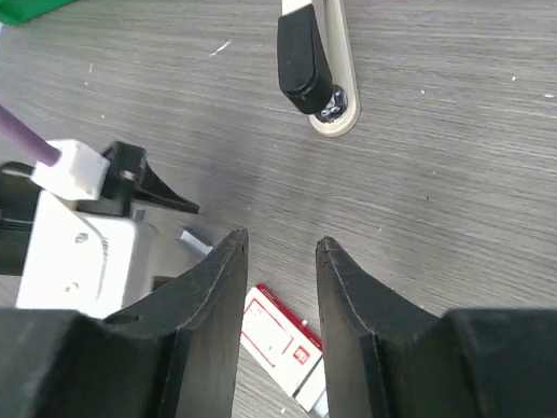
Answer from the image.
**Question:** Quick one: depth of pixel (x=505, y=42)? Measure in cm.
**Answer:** 24.3 cm

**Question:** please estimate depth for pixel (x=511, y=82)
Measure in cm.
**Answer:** 23.9 cm

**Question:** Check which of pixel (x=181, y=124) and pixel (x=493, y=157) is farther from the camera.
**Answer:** Pixel (x=181, y=124)

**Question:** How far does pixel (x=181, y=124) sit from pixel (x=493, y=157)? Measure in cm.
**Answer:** 25.7 cm

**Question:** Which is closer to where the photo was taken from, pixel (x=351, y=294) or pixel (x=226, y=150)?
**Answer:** Pixel (x=351, y=294)

